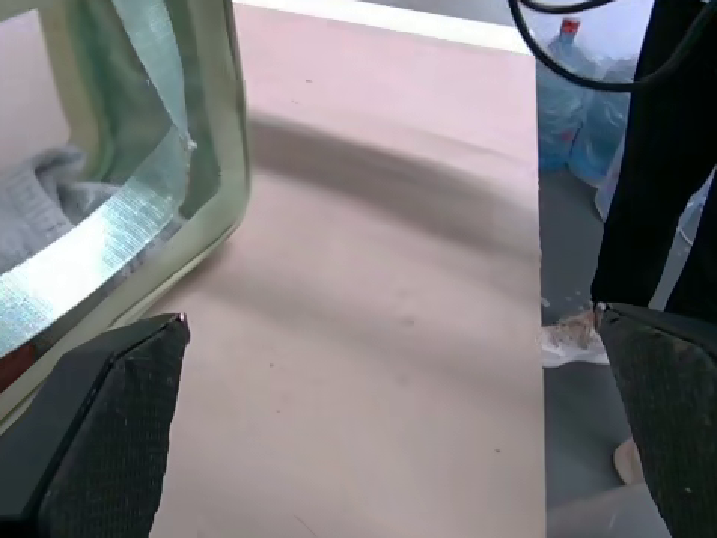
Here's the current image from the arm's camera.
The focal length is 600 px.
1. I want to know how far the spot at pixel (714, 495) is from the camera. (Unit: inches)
2.8 in
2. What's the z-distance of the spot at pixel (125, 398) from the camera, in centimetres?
7.5 cm
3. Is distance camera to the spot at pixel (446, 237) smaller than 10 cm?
nope
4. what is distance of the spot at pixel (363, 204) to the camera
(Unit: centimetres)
36.3 cm
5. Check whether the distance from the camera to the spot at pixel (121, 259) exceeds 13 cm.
yep
